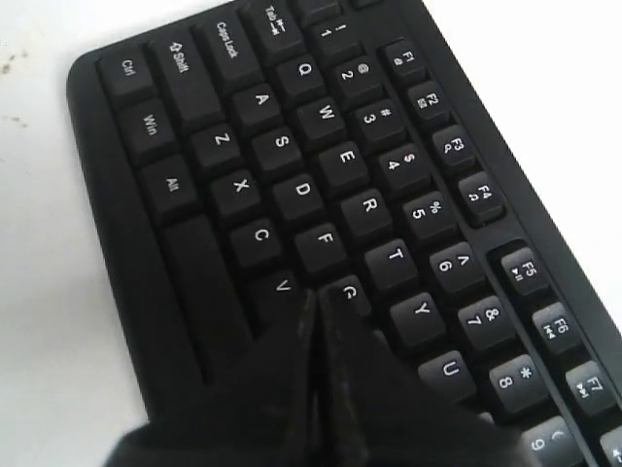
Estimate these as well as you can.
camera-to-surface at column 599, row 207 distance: 7.4 inches
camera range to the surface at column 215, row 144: 6.7 inches
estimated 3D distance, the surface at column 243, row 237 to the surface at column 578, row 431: 4.6 inches
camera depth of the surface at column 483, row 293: 6.2 inches
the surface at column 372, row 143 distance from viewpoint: 6.7 inches
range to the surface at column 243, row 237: 6.3 inches
